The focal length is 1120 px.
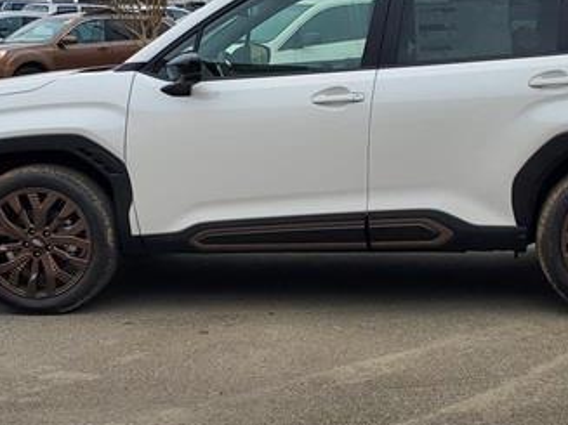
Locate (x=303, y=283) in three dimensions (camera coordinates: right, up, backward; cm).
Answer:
(11, -42, -667)

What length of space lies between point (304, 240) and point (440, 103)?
0.99 m

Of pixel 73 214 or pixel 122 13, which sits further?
pixel 122 13

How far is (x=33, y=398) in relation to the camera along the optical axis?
4877mm

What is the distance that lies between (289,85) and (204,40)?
57 cm

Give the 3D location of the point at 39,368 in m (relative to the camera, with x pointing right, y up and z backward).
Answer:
(-1.12, -0.71, -5.26)

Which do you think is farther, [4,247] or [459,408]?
[4,247]

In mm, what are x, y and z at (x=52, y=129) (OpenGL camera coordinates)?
(-1205, 438, -5917)

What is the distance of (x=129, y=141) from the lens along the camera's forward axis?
5.84 meters

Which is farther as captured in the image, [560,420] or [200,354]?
[200,354]

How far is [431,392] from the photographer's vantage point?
474 centimetres

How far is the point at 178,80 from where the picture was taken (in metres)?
5.76

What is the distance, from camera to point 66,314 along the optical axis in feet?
20.1

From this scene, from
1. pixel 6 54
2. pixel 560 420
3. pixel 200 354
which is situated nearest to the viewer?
pixel 560 420

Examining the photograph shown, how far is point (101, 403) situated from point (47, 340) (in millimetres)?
1009

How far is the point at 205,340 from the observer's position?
5.60 m

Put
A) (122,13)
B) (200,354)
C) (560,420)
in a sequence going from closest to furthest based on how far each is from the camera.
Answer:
(560,420) → (200,354) → (122,13)

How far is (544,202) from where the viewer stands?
573 centimetres

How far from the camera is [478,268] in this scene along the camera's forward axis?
691 centimetres

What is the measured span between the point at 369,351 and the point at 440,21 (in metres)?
1.74

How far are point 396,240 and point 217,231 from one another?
93 cm

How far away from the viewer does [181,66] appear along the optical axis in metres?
5.72

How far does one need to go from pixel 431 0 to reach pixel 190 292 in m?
2.19
